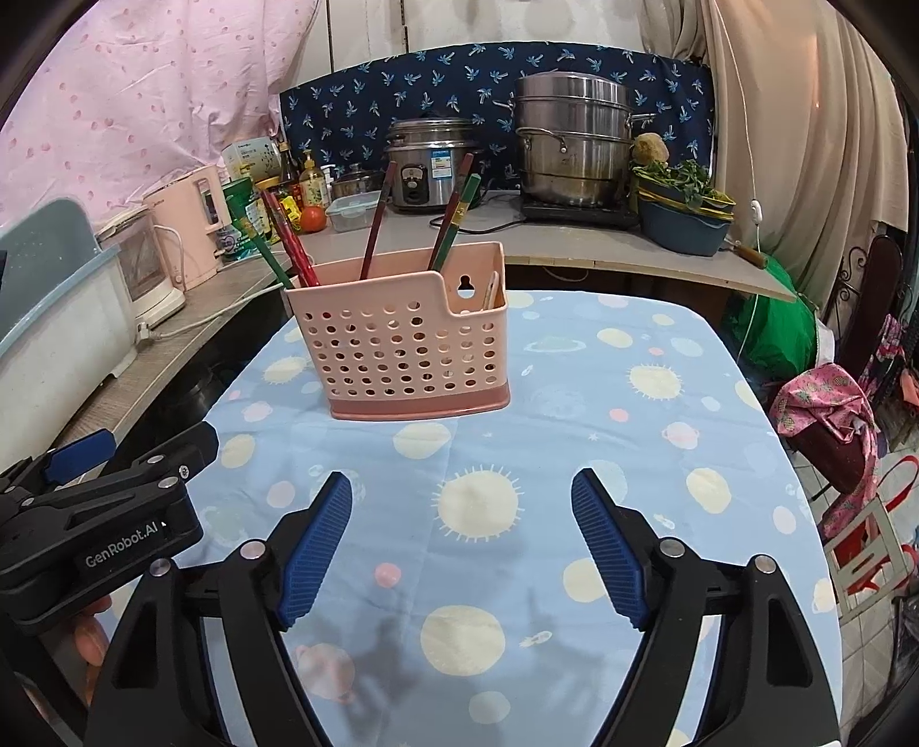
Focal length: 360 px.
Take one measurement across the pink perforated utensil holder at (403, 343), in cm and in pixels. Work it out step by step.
Real size ~ 16.0 cm
Edge pixels: (392, 252), (410, 419)
Size in the image = sqrt((410 - 392)**2 + (419 - 252)**2) = 168 px
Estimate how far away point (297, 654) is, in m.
0.174
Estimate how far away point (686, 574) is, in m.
0.056
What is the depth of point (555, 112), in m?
0.568
